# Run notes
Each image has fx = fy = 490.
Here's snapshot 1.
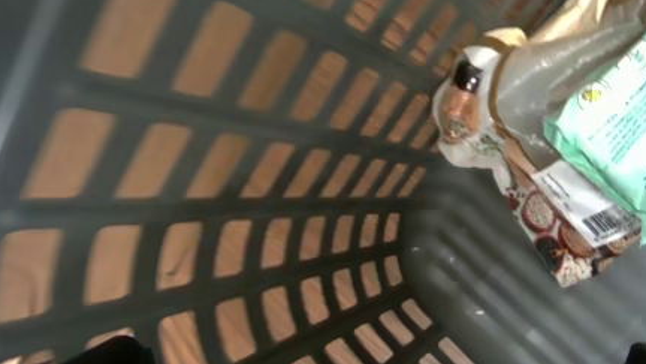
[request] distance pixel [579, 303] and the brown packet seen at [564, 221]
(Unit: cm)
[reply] 5.1 centimetres
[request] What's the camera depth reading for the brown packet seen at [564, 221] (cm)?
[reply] 22.6 centimetres
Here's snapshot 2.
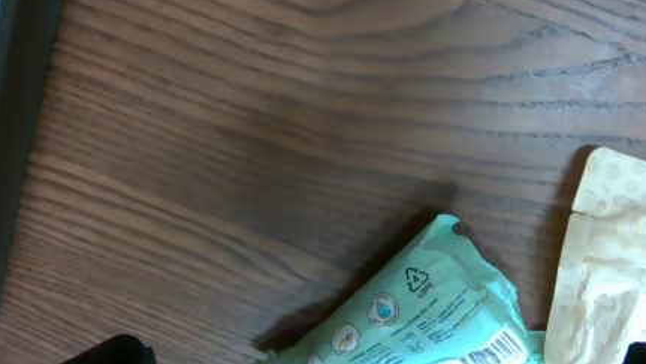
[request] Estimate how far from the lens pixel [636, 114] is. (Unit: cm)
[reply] 17.8 centimetres
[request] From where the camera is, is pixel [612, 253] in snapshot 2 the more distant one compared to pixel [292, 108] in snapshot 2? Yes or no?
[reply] no
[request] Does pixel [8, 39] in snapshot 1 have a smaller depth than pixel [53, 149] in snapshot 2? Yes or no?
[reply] yes
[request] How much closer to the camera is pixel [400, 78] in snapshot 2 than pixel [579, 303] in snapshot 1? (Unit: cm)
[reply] 4.5 centimetres
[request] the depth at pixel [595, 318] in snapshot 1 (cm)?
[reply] 23.7 centimetres
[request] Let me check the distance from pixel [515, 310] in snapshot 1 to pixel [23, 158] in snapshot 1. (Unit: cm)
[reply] 23.9 centimetres
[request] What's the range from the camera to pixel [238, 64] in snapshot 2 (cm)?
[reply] 21.0 centimetres
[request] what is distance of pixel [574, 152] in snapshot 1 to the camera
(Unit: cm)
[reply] 19.1 centimetres
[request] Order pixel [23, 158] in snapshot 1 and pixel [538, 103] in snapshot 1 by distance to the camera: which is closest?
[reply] pixel [23, 158] in snapshot 1
